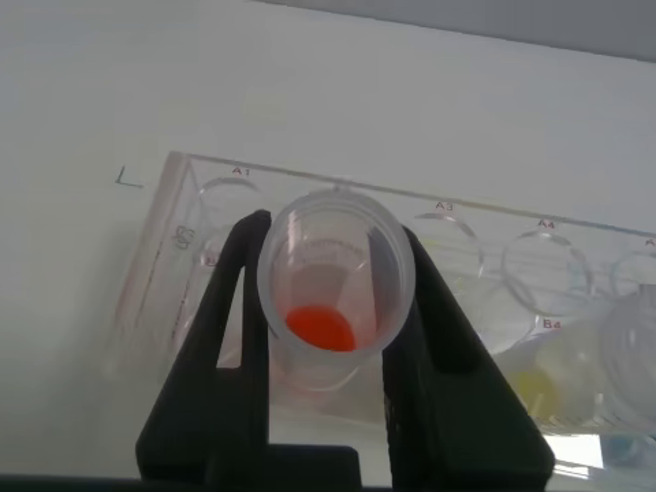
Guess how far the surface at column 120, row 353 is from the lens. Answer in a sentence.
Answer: The distance between the lens and the surface at column 120, row 353 is 194 millimetres.
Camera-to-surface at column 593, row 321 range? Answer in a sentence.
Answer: The camera is separated from the surface at column 593, row 321 by 160 millimetres.
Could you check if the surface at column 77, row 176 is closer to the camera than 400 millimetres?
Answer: yes
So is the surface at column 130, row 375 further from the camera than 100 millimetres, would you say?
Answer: yes
